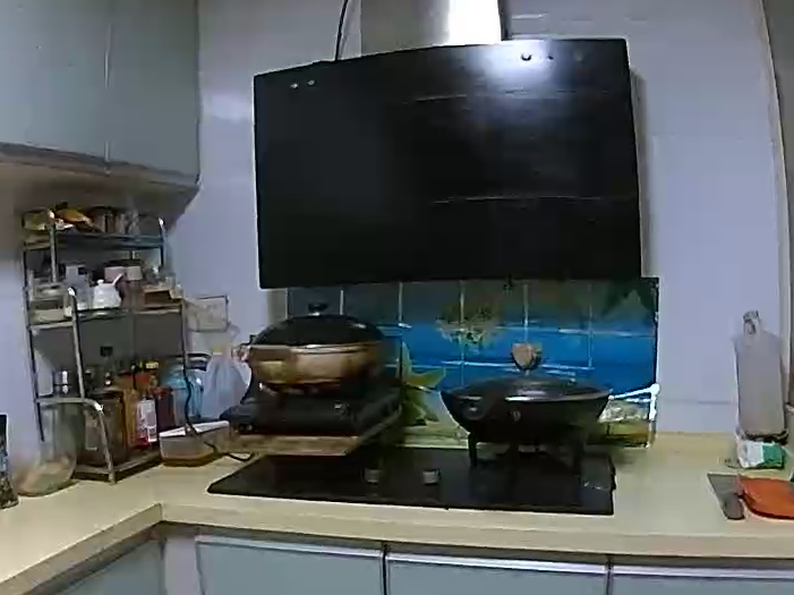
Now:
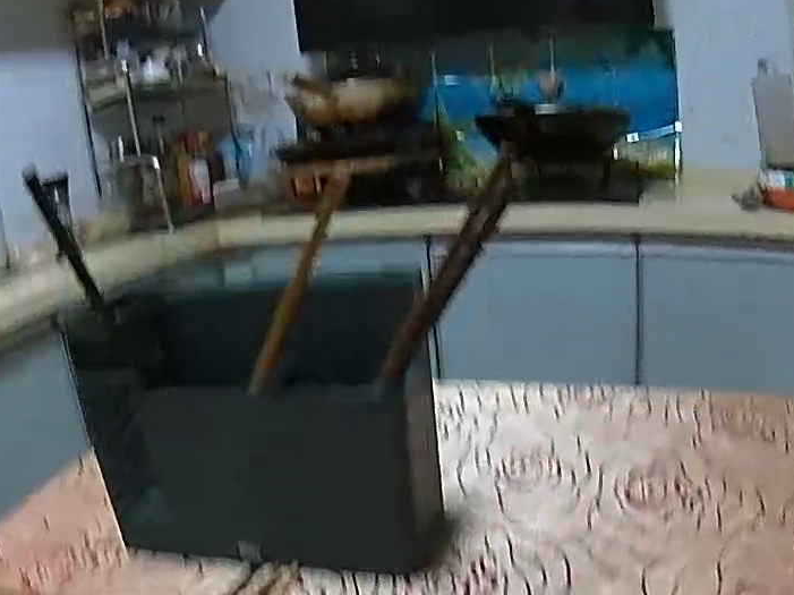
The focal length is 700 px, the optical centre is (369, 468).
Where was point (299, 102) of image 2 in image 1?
[255, 362]
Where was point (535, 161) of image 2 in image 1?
[503, 443]
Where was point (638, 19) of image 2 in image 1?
[624, 275]
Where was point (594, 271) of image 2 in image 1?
[561, 588]
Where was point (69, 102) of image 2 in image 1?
[13, 321]
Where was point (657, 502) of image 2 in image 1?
out of view
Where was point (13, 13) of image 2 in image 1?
out of view
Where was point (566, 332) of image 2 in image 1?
out of view
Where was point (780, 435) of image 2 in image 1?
out of view
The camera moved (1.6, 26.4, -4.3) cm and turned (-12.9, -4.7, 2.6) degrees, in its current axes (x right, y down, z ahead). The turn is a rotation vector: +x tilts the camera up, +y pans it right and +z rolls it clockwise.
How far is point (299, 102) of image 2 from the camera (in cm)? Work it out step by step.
In image 1: (255, 362)
Lens distortion: too large to triangulate
Depth by eye: about 131.6 cm
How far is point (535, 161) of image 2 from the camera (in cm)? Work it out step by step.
In image 1: (503, 443)
Lens distortion: too large to triangulate
Depth by eye: about 125.9 cm
